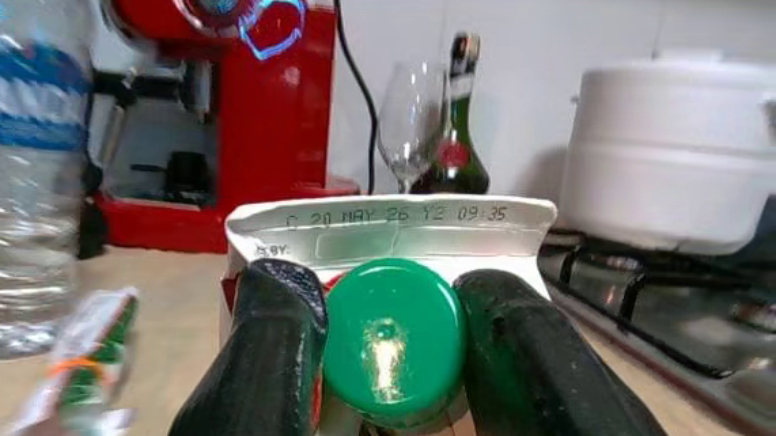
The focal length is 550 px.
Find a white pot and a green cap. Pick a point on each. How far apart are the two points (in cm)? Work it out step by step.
White pot: at (672, 166), depth ≈ 51.3 cm
Green cap: at (393, 353), depth ≈ 9.1 cm
Gap across the image ≈ 31.7 cm
Depth gap = 51.3 - 9.1 = 42.2 cm
Total distance = √(gap across the image² + depth gap²) = √(31.7² + 42.2²) = 52.8 cm
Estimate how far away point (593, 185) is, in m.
0.562
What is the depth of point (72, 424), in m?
0.184
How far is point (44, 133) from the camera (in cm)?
25.1
